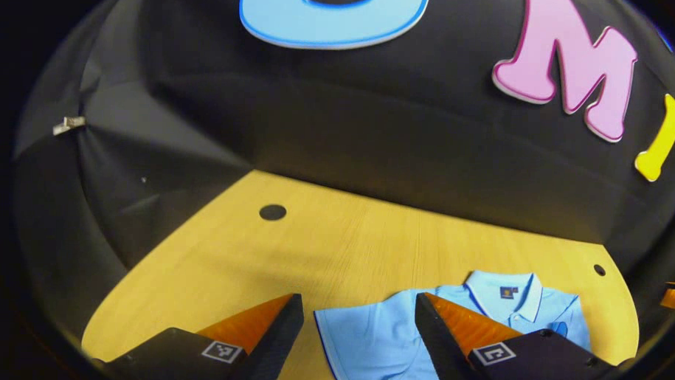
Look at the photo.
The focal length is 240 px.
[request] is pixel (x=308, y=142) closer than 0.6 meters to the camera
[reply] yes
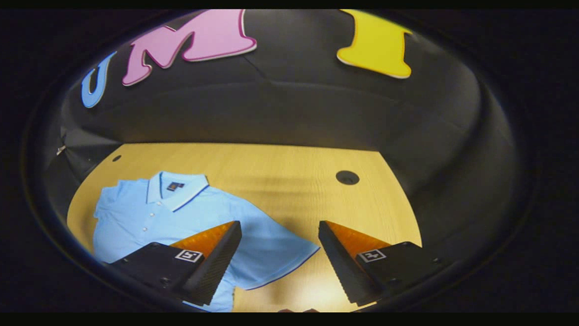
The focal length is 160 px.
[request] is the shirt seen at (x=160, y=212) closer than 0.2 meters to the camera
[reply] no
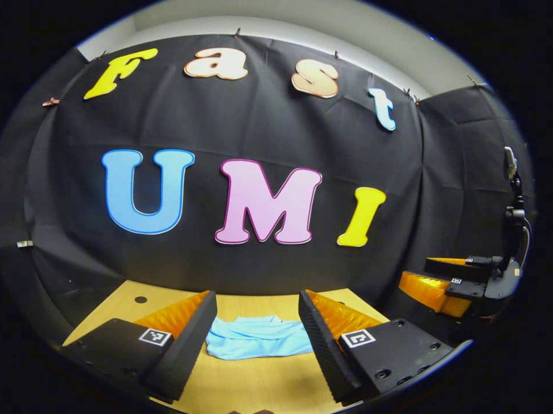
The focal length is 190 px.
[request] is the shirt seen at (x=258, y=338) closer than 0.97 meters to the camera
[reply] yes
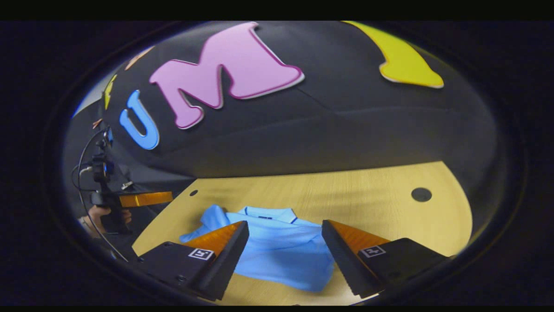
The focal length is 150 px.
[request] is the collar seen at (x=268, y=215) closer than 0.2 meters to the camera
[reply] no
